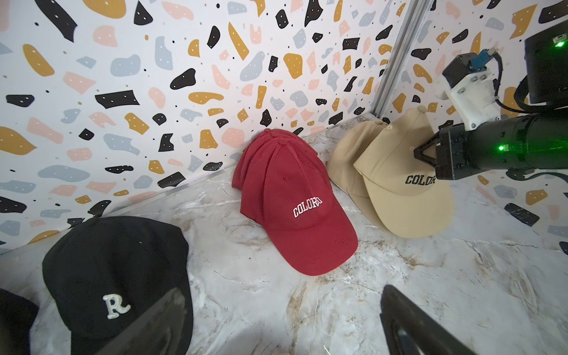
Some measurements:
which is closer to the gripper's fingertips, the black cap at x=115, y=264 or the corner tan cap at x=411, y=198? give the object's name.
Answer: The black cap
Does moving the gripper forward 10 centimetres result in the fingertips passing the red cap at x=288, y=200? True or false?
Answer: False
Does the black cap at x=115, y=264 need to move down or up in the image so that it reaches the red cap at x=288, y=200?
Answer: Up
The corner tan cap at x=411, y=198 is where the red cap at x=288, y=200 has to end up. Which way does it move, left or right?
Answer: Right
